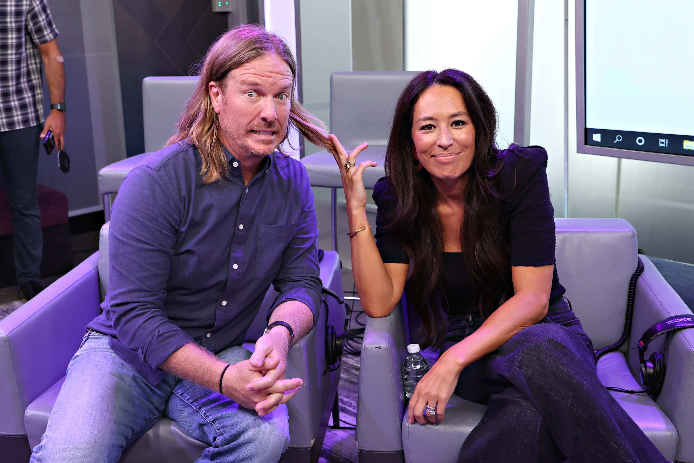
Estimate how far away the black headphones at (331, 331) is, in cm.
183.8
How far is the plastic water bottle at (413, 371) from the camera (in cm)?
170.7
